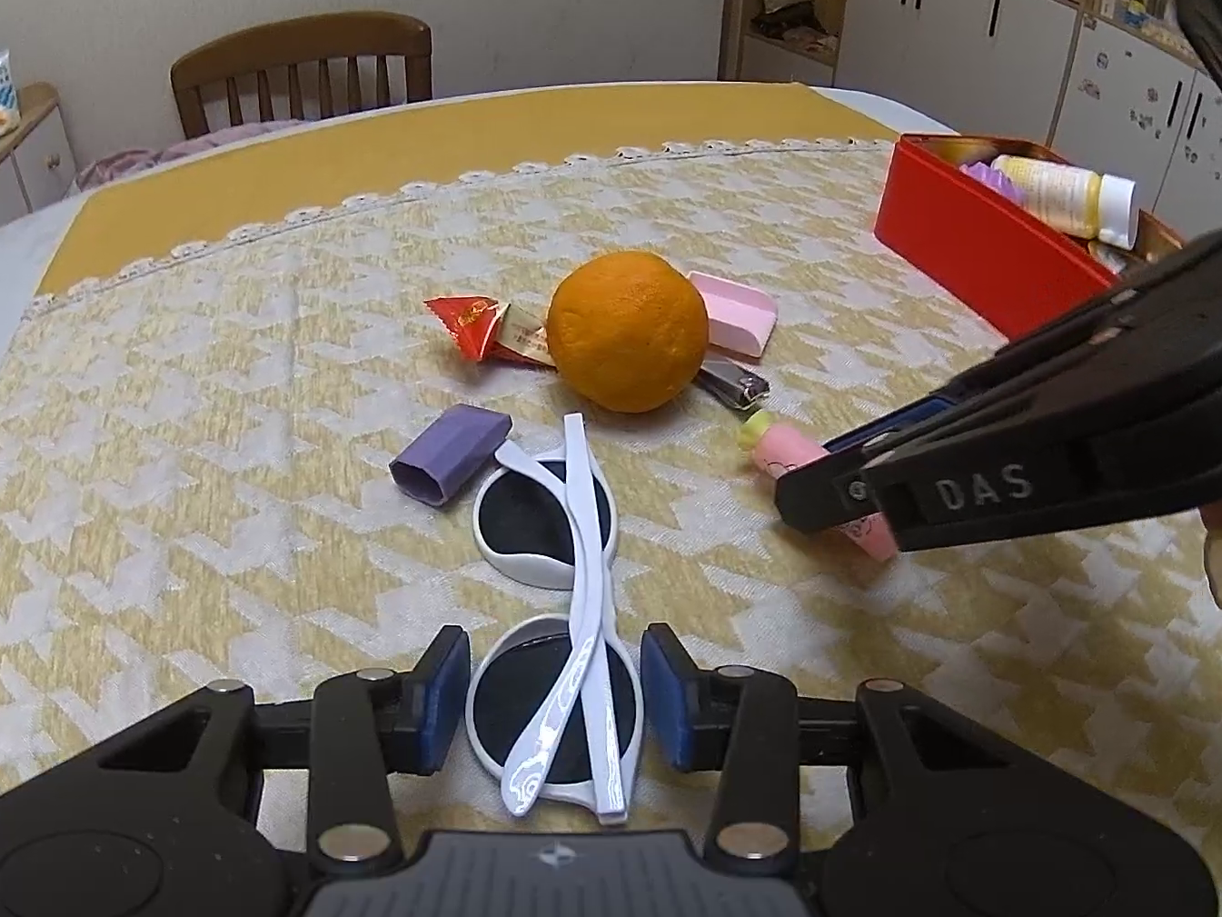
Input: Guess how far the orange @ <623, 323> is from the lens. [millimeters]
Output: 202
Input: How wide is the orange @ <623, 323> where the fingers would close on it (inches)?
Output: 2.0
